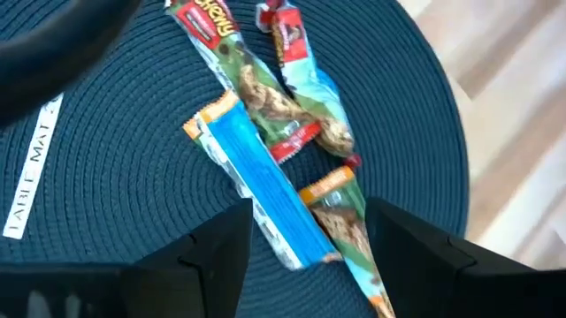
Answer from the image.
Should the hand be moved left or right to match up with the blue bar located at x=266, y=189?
left
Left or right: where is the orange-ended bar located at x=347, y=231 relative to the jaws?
right
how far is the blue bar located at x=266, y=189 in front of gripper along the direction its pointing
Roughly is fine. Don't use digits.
seven centimetres
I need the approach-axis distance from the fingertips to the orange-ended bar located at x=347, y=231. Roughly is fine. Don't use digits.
seven centimetres
